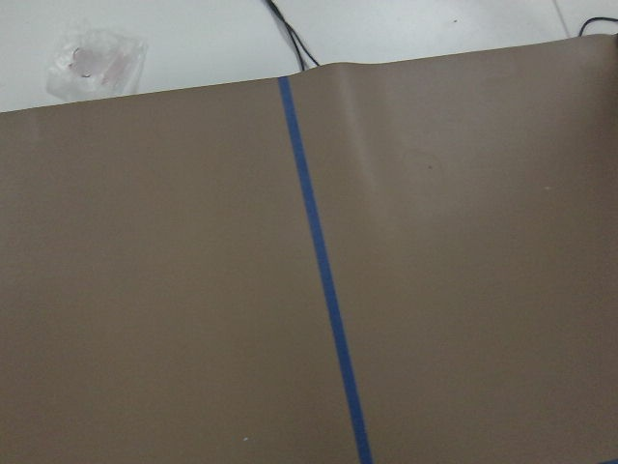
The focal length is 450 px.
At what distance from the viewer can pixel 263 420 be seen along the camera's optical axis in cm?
36.5

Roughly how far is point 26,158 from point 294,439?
1.113 feet

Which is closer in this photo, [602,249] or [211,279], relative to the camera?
[211,279]

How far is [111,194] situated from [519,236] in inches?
14.68

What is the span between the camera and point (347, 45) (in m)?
0.570

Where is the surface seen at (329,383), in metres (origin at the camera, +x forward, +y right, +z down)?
(0.375, 0.017, 0.125)

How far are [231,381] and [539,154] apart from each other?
35.7cm

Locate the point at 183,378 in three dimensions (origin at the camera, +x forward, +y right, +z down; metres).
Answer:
(0.368, -0.103, 0.119)

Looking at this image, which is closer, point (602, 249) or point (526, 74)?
point (602, 249)

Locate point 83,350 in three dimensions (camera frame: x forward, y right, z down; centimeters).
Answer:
(36.8, -18.5, 9.6)

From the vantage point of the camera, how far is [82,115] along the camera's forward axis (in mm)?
414

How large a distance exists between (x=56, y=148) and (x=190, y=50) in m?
0.224

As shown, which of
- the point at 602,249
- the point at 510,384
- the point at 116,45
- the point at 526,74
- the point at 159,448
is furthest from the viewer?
the point at 116,45

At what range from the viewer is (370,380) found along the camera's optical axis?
0.378 meters

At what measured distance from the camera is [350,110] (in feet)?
1.418

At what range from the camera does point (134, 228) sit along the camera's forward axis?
0.394 metres

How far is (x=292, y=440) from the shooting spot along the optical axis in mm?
363

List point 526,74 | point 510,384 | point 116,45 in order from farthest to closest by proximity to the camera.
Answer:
point 116,45
point 526,74
point 510,384

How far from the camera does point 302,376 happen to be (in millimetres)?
375

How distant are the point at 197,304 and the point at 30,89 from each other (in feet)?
1.163

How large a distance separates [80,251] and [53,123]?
12.5 centimetres

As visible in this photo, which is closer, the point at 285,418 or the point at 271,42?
the point at 285,418

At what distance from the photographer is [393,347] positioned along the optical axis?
1.264ft
